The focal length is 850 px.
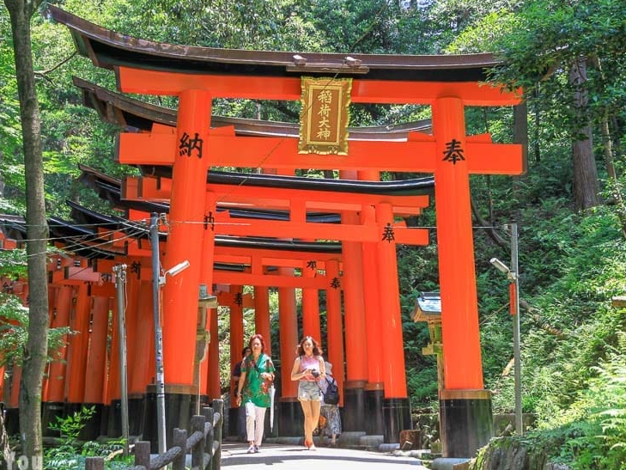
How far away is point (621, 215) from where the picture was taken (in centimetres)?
1324

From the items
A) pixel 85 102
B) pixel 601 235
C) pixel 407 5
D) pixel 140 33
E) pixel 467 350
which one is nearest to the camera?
pixel 467 350

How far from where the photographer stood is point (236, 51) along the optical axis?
38.9 ft

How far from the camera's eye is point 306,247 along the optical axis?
67.7 feet

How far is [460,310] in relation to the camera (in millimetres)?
11464

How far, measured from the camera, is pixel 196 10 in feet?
37.8

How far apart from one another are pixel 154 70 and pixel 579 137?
6330 millimetres

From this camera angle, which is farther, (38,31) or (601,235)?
(38,31)

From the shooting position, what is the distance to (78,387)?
2219cm

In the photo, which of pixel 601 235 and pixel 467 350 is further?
pixel 601 235

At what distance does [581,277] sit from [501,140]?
11.1m

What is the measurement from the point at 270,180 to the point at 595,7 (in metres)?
8.20

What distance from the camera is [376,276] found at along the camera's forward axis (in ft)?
55.1

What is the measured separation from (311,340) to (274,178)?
3.98m

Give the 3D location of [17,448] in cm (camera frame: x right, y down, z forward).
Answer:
(-489, 354, 1393)

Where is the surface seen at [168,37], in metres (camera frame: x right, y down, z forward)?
(-3.53, -4.83, 20.68)

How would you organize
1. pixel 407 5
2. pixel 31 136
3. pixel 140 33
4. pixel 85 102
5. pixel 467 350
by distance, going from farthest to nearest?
pixel 407 5, pixel 140 33, pixel 85 102, pixel 467 350, pixel 31 136

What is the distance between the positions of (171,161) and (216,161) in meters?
0.75

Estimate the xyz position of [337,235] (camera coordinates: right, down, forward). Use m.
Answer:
(0.45, 0.02, 15.90)

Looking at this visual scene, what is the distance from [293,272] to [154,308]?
10.9 meters

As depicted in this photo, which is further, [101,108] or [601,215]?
[601,215]

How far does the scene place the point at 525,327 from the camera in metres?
17.0

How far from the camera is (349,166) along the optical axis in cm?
1275
